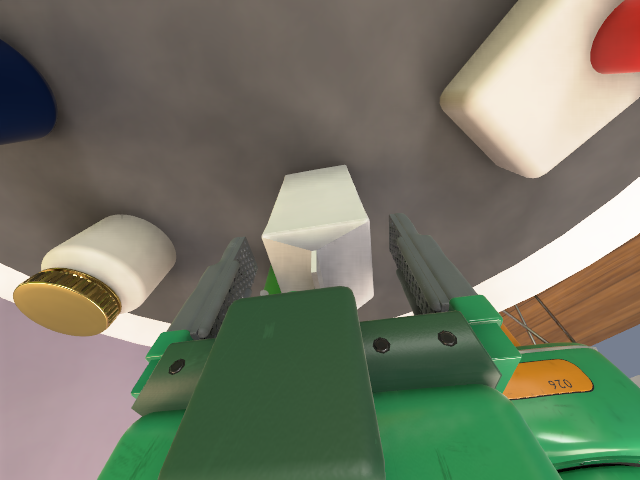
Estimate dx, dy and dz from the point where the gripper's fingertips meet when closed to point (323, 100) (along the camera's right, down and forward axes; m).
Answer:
(0.003, -0.106, 0.012)

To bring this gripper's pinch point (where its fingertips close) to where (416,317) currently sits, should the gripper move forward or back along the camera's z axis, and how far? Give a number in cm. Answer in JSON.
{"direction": "back", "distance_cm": 8.9}

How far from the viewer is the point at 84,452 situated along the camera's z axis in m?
0.410

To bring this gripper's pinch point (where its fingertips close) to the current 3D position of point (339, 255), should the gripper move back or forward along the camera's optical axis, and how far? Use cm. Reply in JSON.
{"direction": "back", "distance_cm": 5.1}

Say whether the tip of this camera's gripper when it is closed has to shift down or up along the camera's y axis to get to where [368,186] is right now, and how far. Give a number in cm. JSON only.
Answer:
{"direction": "up", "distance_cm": 5.0}

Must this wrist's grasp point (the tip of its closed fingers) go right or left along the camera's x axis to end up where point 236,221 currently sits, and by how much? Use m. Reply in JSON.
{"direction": "left", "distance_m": 0.081}

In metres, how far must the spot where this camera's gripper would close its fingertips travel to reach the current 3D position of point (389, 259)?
0.122

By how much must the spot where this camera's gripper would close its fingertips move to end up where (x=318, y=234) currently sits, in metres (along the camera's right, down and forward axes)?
(0.000, -0.005, -0.046)

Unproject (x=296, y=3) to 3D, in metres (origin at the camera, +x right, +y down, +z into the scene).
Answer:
(-0.015, -0.147, 0.143)

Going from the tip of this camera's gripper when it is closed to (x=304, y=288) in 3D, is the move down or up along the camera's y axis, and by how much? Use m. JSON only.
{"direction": "down", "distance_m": 0.023}

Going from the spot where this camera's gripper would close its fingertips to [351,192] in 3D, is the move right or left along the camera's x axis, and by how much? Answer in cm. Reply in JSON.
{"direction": "right", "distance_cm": 2.0}

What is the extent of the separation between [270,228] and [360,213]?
47 mm

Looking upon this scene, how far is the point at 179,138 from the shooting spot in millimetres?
183

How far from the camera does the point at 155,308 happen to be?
0.946 ft

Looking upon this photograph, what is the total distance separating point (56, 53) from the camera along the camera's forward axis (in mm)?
154

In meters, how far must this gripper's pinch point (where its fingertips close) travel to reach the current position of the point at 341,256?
0.052

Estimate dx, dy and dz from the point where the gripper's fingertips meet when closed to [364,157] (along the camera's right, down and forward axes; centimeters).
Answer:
(3.8, -7.1, 3.5)

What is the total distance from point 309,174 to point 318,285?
124 millimetres

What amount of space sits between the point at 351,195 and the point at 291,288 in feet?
0.215

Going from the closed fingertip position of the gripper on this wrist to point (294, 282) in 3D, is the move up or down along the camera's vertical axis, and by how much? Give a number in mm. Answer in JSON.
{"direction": "down", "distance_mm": 20}
